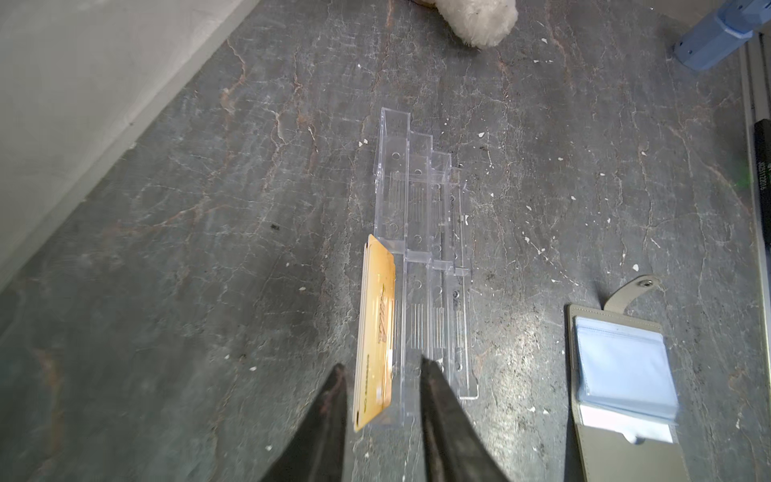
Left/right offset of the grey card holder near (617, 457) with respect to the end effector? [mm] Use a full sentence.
Lining my fingers up with the grey card holder takes a sideways move of 207 millimeters right.

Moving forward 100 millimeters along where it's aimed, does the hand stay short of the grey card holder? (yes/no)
No.

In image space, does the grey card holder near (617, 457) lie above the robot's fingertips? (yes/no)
No.

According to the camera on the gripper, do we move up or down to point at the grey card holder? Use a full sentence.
To point straight at the grey card holder, the robot's hand shifts in its camera picture down.

